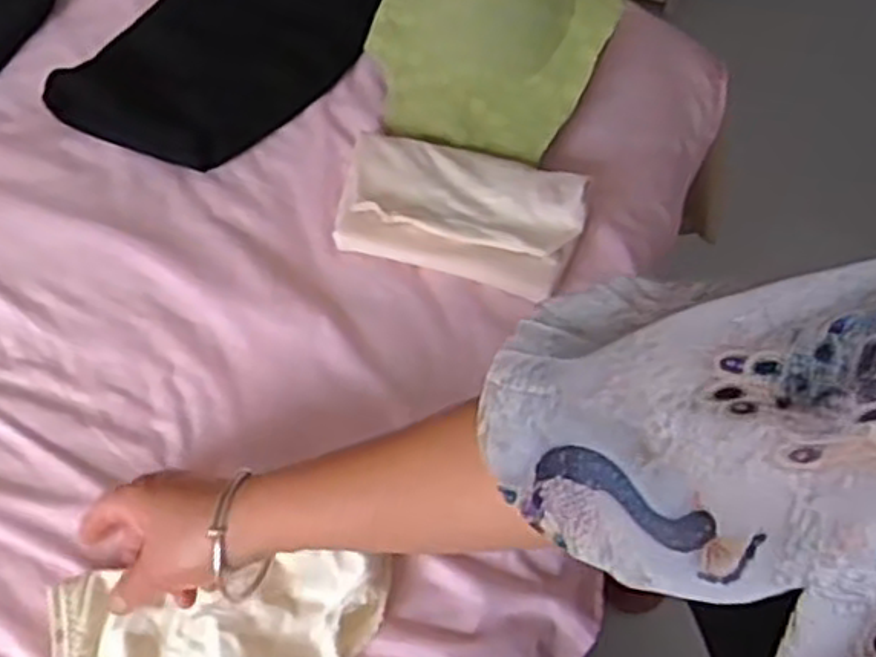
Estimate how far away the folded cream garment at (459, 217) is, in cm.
74.0
